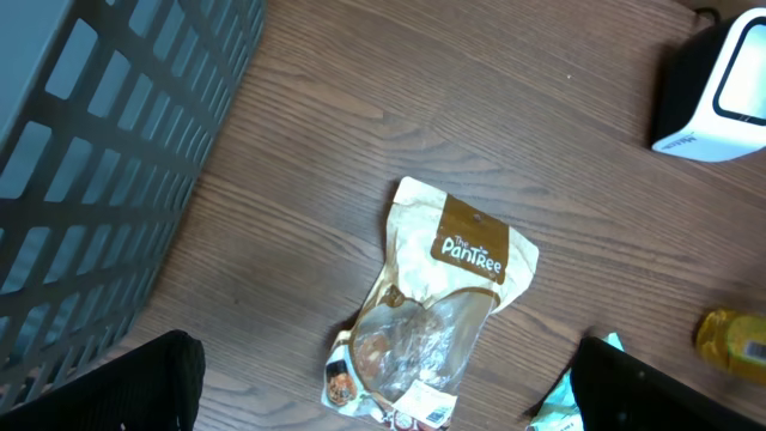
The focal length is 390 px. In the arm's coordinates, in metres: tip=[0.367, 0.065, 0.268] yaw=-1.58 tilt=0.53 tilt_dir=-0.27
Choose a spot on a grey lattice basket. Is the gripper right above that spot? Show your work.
Grey lattice basket: pixel (123, 67)
Spot straight below the gripper: (338, 267)
Error right in the picture ≈ -0.100 m
Error up in the picture ≈ 0.099 m
Picture right, in the arm's axes = (cos(yaw), sin(yaw)) = (cos(-1.58), sin(-1.58)) = (-0.009, -1.000)
Picture up, in the arm's axes = (-sin(yaw), cos(yaw)) = (1.000, -0.009)
Move = error right × picture right + error up × picture up = -0.100 × (-0.009, -1.000) + 0.099 × (1.000, -0.009) = (0.100, 0.099) m
New position = tip + move = (0.367, 0.065) + (0.100, 0.099) = (0.467, 0.164) m
Distance to move = √(0.100² + 0.099²) = 0.141 m
Lined up (within 0.02 m)? 0.141 ≥ 0.02, so no
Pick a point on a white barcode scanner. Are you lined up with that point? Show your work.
White barcode scanner: pixel (711, 109)
Spot straight below the gripper: (338, 267)
Error right in the picture ≈ 0.333 m
Error up in the picture ≈ 0.148 m
Picture right, in the arm's axes = (cos(yaw), sin(yaw)) = (cos(-1.58), sin(-1.58)) = (-0.009, -1.000)
Picture up, in the arm's axes = (-sin(yaw), cos(yaw)) = (1.000, -0.009)
Move = error right × picture right + error up × picture up = 0.333 × (-0.009, -1.000) + 0.148 × (1.000, -0.009) = (0.145, -0.334) m
New position = tip + move = (0.367, 0.065) + (0.145, -0.334) = (0.512, -0.269) m
Distance to move = √(0.145² + (-0.334)²) = 0.364 m
Lined up (within 0.02 m)? 0.364 ≥ 0.02, so no
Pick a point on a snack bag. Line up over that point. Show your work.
Snack bag: pixel (461, 261)
Spot straight below the gripper: (338, 267)
Error right in the picture ≈ 0.101 m
Error up in the picture ≈ 0.009 m
Picture right, in the arm's axes = (cos(yaw), sin(yaw)) = (cos(-1.58), sin(-1.58)) = (-0.009, -1.000)
Picture up, in the arm's axes = (-sin(yaw), cos(yaw)) = (1.000, -0.009)
Move = error right × picture right + error up × picture up = 0.101 × (-0.009, -1.000) + 0.009 × (1.000, -0.009) = (0.008, -0.101) m
New position = tip + move = (0.367, 0.065) + (0.008, -0.101) = (0.375, -0.036) m
Distance to move = √(0.008² + (-0.101)²) = 0.101 m
Already lined up (within 0.02 m)? 0.101 ≥ 0.02, so no
